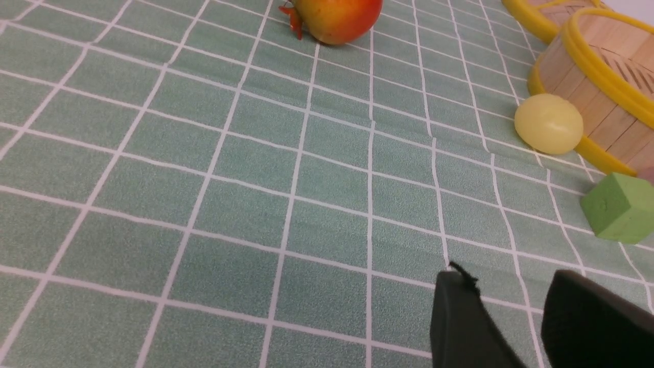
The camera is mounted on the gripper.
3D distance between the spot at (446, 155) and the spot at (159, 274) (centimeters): 22
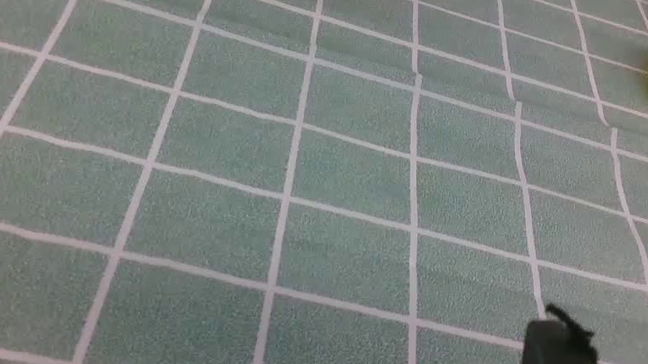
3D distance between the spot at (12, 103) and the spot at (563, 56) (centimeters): 27
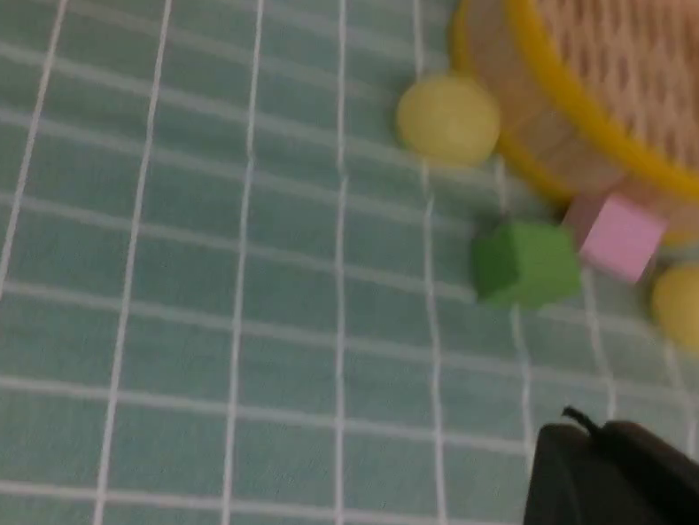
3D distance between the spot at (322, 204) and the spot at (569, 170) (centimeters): 14
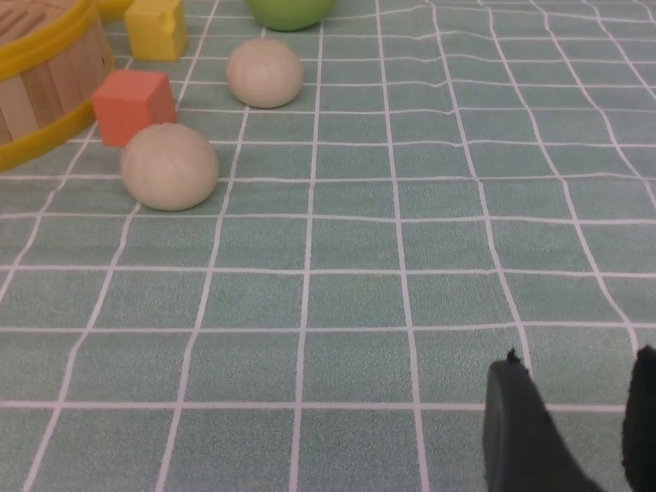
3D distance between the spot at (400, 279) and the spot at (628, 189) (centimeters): 14
